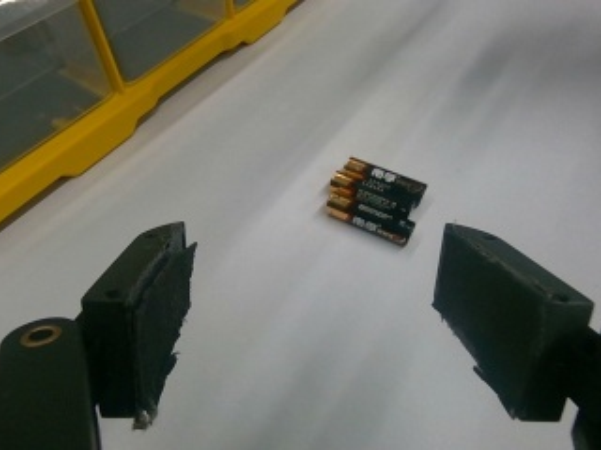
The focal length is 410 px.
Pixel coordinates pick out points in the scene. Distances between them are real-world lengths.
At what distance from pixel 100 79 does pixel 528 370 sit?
27.7cm

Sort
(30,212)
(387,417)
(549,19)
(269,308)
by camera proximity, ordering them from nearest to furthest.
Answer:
(387,417), (269,308), (30,212), (549,19)

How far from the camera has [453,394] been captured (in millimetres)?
183

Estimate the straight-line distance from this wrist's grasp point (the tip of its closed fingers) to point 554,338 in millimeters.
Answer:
59

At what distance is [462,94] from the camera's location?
0.312 meters

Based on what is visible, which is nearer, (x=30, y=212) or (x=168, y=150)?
(x=30, y=212)

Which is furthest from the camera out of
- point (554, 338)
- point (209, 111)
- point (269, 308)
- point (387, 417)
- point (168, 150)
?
point (209, 111)

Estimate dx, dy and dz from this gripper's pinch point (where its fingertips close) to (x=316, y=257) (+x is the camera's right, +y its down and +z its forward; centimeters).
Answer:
(0.5, 1.1, 11.1)

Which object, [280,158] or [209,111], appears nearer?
[280,158]

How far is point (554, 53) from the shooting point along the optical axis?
344mm

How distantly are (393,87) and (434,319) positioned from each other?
0.624 ft

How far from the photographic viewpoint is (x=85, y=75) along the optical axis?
0.246 meters

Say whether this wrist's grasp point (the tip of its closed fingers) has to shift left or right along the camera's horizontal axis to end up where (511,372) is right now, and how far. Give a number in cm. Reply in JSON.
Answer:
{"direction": "right", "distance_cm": 3.7}

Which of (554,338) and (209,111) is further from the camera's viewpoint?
(209,111)

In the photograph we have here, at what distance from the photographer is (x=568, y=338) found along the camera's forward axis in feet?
0.240

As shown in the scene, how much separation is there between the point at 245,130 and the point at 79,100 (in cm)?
10.8

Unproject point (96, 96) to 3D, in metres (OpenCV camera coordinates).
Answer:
(-0.134, -0.085, 0.260)

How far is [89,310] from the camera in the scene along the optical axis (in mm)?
66

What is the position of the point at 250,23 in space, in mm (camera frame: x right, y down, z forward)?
(-42, -170, 340)

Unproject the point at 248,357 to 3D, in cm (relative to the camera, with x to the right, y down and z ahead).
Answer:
(-2.5, 6.3, 19.2)

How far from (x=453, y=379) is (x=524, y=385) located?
121mm

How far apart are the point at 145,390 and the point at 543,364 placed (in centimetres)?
7.1

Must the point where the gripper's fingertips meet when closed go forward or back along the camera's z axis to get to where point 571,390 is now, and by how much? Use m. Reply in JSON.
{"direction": "back", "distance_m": 0.039}

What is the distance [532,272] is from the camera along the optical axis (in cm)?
8.1

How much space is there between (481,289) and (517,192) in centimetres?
19.3

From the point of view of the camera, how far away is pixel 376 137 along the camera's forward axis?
0.283 metres

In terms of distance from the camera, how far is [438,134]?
28.6 centimetres
